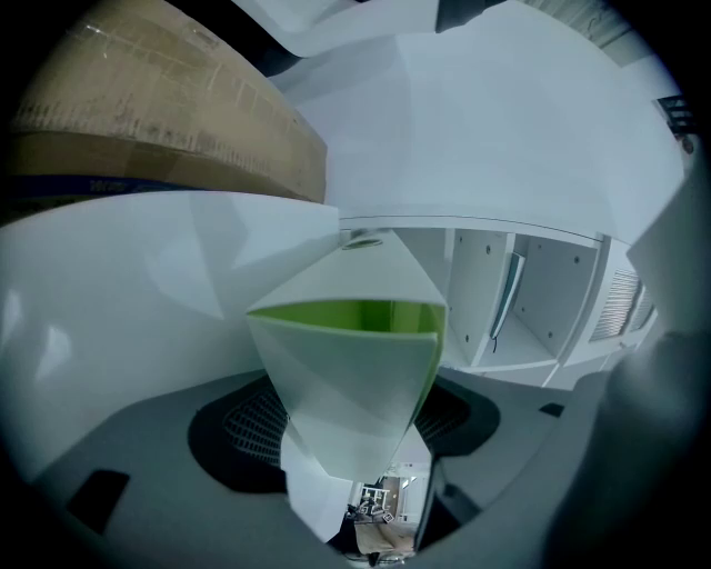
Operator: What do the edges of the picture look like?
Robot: The corners are black and the view is rounded and strongly curved, like a fisheye lens.
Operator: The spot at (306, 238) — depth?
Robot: approximately 0.149 meters
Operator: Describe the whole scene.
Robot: A white holder with a bright green inside is in the middle of the view, in front of white furniture surfaces. Brown cardboard is at the upper left, and an open white shelf unit is on the right. Dark and grey parts, probably belonging to the gripper, run along the lower part of the view.
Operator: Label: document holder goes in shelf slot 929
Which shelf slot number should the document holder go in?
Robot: It should go in shelf slot 929.
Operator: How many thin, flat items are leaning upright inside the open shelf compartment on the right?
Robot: There is one thin, flat item leaning in the compartment.
